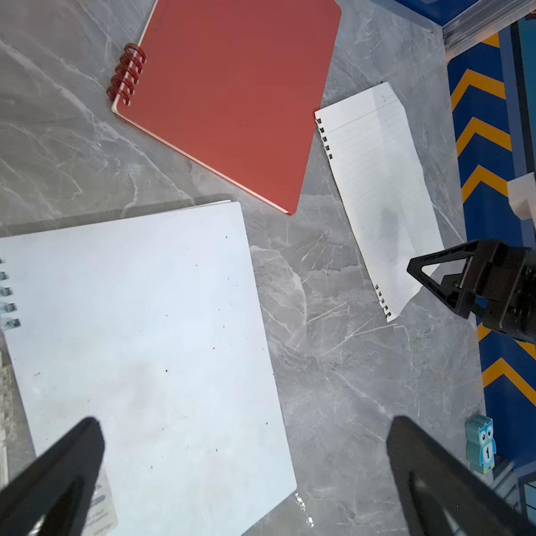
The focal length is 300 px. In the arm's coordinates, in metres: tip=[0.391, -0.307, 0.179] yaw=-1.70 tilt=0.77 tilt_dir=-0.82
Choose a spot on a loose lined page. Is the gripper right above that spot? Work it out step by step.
Loose lined page: at (379, 186)
Going straight down, the gripper lands at: (138, 353)
Error right in the picture ~ 0.290 m
Error up in the picture ~ 0.171 m
Picture right, in the arm's axes = (cos(yaw), sin(yaw)) = (cos(-1.70), sin(-1.70)) = (-0.129, -0.992)
Picture up, in the arm's axes = (-sin(yaw), cos(yaw)) = (0.992, -0.129)
Move = error right * picture right + error up * picture up = 0.290 * (-0.129, -0.992) + 0.171 * (0.992, -0.129) = (0.132, -0.310) m
New position = tip + move = (0.391, -0.307) + (0.132, -0.310) = (0.523, -0.617) m
Distance to move = sqrt(0.132**2 + (-0.310)**2) = 0.337 m
Lined up (within 0.02 m)? 0.337 >= 0.02, so no
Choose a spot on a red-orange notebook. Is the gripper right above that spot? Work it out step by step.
Red-orange notebook: at (231, 92)
Going straight down, the gripper lands at: (138, 353)
Error right in the picture ~ 0.075 m
Error up in the picture ~ 0.219 m
Picture right, in the arm's axes = (cos(yaw), sin(yaw)) = (cos(-1.70), sin(-1.70)) = (-0.129, -0.992)
Picture up, in the arm's axes = (-sin(yaw), cos(yaw)) = (0.992, -0.129)
Move = error right * picture right + error up * picture up = 0.075 * (-0.129, -0.992) + 0.219 * (0.992, -0.129) = (0.208, -0.103) m
New position = tip + move = (0.391, -0.307) + (0.208, -0.103) = (0.599, -0.410) m
Distance to move = sqrt(0.208**2 + (-0.103)**2) = 0.232 m
Lined up (within 0.02 m)? 0.232 >= 0.02, so no
